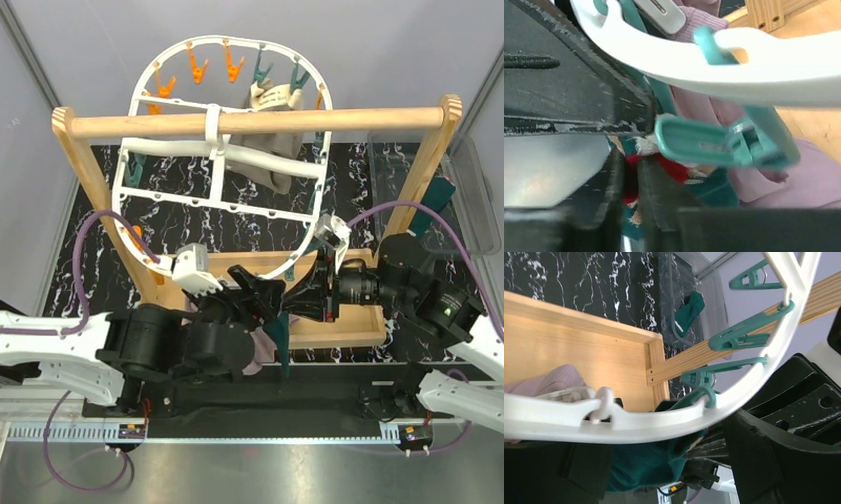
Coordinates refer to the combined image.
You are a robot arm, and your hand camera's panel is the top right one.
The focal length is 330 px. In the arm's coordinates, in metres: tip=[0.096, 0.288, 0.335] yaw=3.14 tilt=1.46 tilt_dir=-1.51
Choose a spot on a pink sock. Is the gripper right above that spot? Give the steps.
Pink sock: at (833, 190)
Where the gripper would land: (630, 152)
Gap right in the image ≈ 0.096 m
Gap up in the image ≈ 0.046 m, ignoring height (the point only appears below the landing spot because of the viewpoint)
Image right, in the arm's axes = (cos(yaw), sin(yaw)) = (cos(3.14), sin(3.14)) = (-1.000, 0.002)
Image up, in the arm's axes = (-sin(yaw), cos(yaw)) = (-0.002, -1.000)
Move = gap right × image right + gap up × image up = 0.096 × (-1.000, 0.002) + 0.046 × (-0.002, -1.000) = (-0.096, -0.046) m
Goal = tip + move = (0.096, 0.288) + (-0.096, -0.046) = (0.000, 0.242) m
Length of the move = √((-0.096)² + (-0.046)²) = 0.106 m
Lined up (within 0.02 m)? 0.106 ≥ 0.02, so no
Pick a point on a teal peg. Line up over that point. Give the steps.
Teal peg: at (724, 144)
Where the gripper would land: (630, 152)
Gap right in the image ≈ 0.044 m
Gap up in the image ≈ -0.012 m, ignoring height (the point only appears above the landing spot because of the viewpoint)
Image right, in the arm's axes = (cos(yaw), sin(yaw)) = (cos(3.14), sin(3.14)) = (-1.000, 0.002)
Image up, in the arm's axes = (-sin(yaw), cos(yaw)) = (-0.002, -1.000)
Move = gap right × image right + gap up × image up = 0.044 × (-1.000, 0.002) + (-0.012) × (-0.002, -1.000) = (-0.044, 0.012) m
Goal = tip + move = (0.096, 0.288) + (-0.044, 0.012) = (0.052, 0.300) m
Length of the move = √((-0.044)² + 0.012²) = 0.046 m
Lined up to begin with (within 0.02 m)? 0.046 ≥ 0.02, so no
